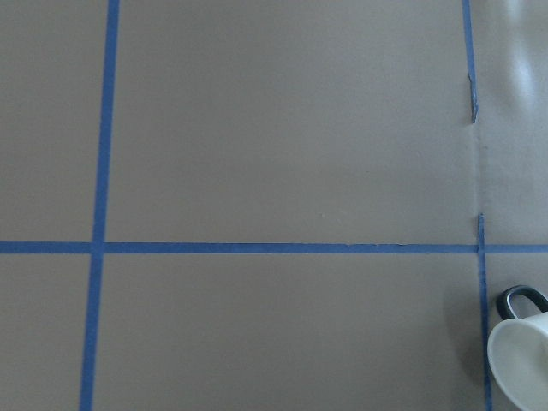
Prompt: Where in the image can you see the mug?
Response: (x=522, y=360)

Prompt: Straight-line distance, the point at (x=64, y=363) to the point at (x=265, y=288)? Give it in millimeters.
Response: 176 mm.

